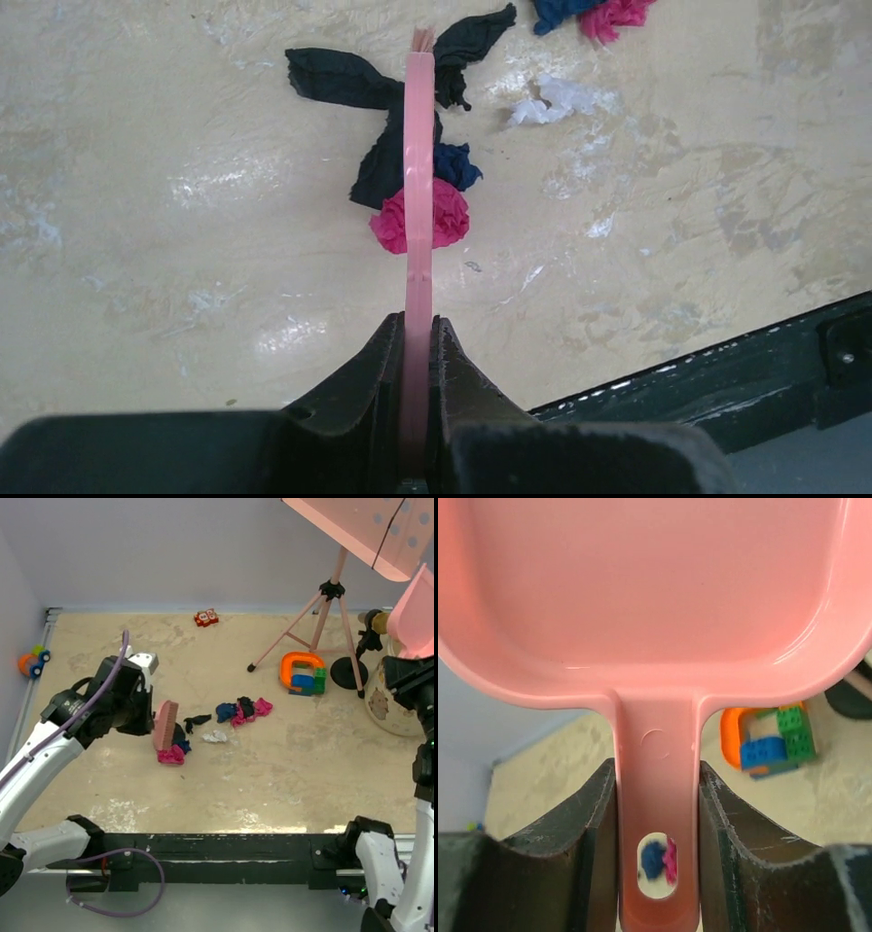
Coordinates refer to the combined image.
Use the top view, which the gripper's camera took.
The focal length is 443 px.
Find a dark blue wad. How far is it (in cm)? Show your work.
Position in the image: (459, 164)
Endpoints: (457, 145), (457, 190)
Apparent span = 190 - 145 = 45 px
Real span: about 3.1 cm
Distance from the camera = focal length * real span / apparent span = 443 * 3.1 / 45 = 30.5 cm
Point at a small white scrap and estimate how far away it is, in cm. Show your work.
Position in the image: (554, 100)
Endpoints: (549, 75), (553, 122)
Apparent span = sqrt((553 - 549)^2 + (122 - 75)^2) = 47 px
Real span: about 3.2 cm
Distance from the camera = focal length * real span / apparent span = 443 * 3.2 / 47 = 30.2 cm
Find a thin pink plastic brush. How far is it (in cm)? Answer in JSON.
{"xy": [419, 155], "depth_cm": 14.6}
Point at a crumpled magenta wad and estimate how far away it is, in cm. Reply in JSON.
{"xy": [449, 214], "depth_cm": 31.8}
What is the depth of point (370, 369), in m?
0.096
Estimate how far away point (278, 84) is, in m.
0.305
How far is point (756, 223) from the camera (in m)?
0.389
